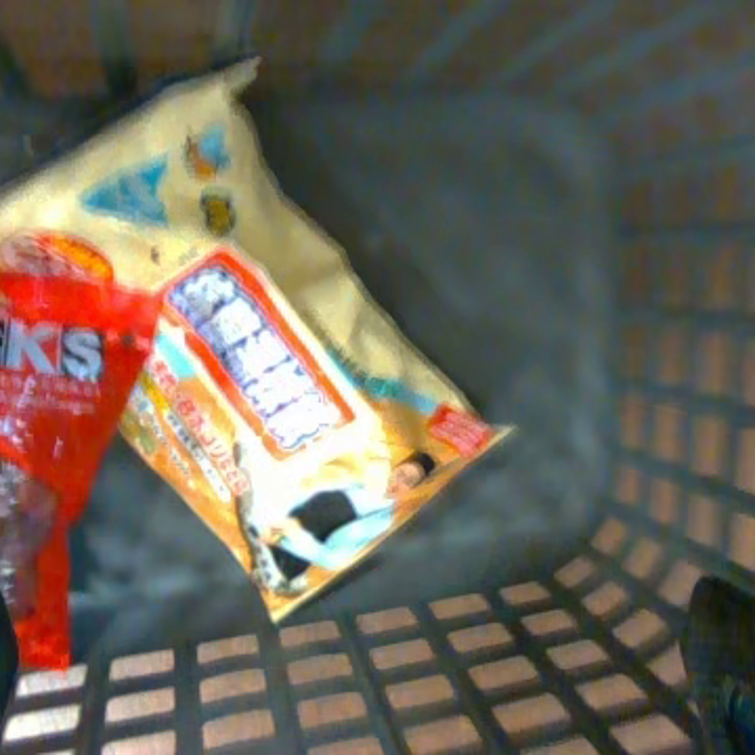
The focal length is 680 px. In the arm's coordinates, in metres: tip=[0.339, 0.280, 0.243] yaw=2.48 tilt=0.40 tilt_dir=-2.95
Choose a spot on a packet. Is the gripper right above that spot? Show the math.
Packet: at (298, 422)
Spot straight below the gripper: (230, 394)
Gap right in the image ≈ 0.026 m
Gap up in the image ≈ -0.011 m
Image right, in the arm's axes = (cos(yaw), sin(yaw)) = (cos(2.48), sin(2.48)) = (-0.789, 0.614)
Image up, in the arm's axes = (-sin(yaw), cos(yaw)) = (-0.614, -0.789)
Move = gap right × image right + gap up × image up = 0.026 × (-0.789, 0.614) + (-0.011) × (-0.614, -0.789) = (-0.014, 0.025) m
New position = tip + move = (0.339, 0.280) + (-0.014, 0.025) = (0.325, 0.305) m
Distance to move = √((-0.014)² + 0.025²) = 0.029 m
Lined up (within 0.02 m)? 0.029 ≥ 0.02, so no
